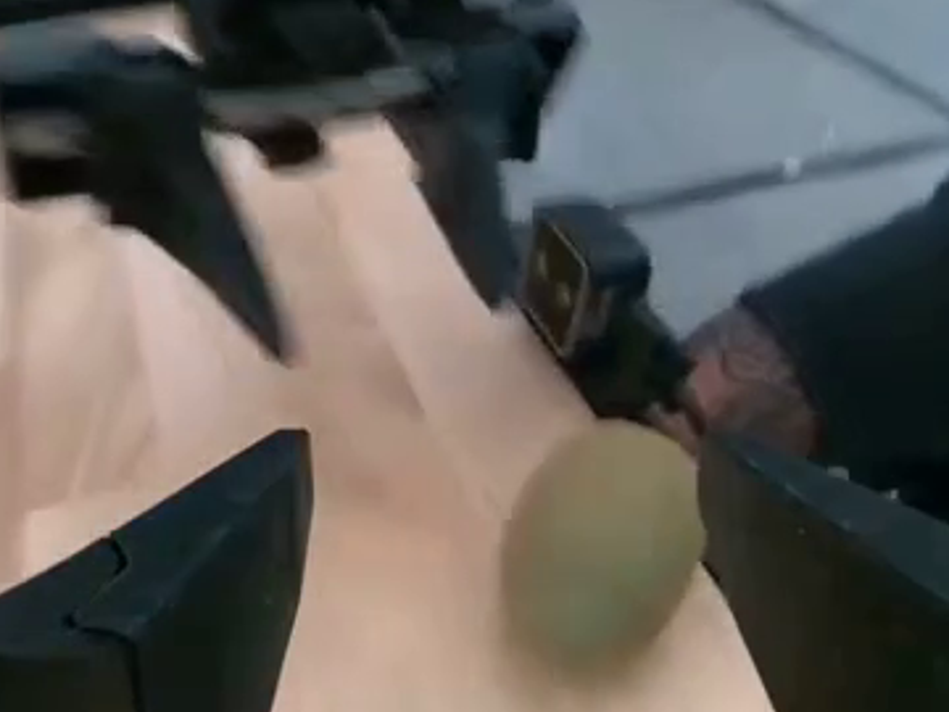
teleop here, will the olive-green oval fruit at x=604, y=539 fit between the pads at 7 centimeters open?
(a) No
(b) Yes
(b) Yes
